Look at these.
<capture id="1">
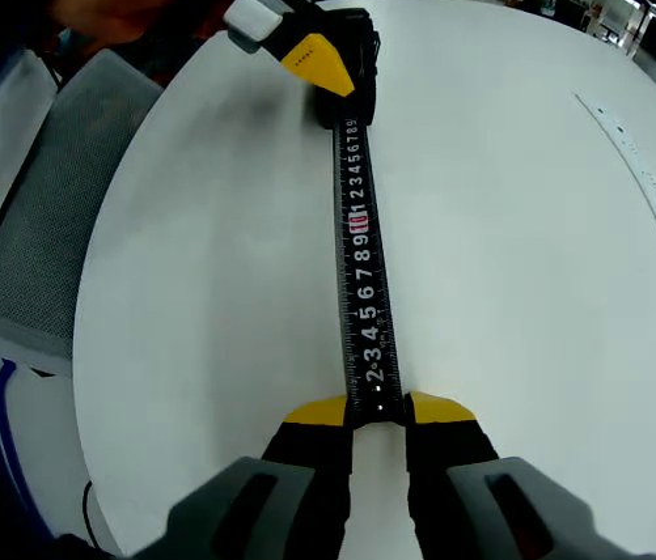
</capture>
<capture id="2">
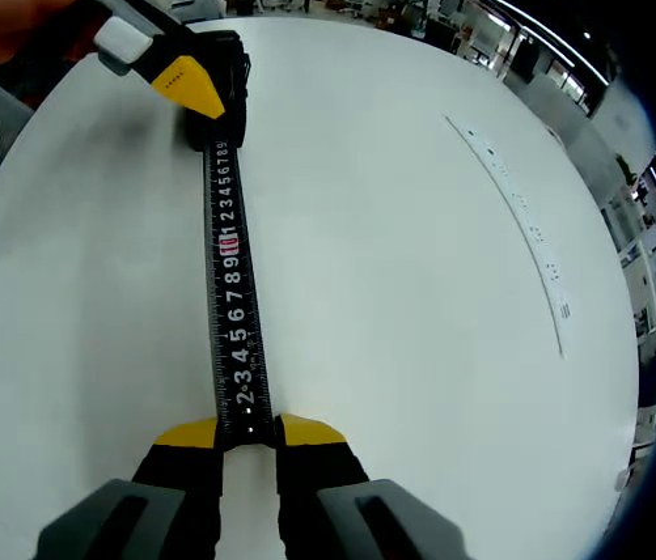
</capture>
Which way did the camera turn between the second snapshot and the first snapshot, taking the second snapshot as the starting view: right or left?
left
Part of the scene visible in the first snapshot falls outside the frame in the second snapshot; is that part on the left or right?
left
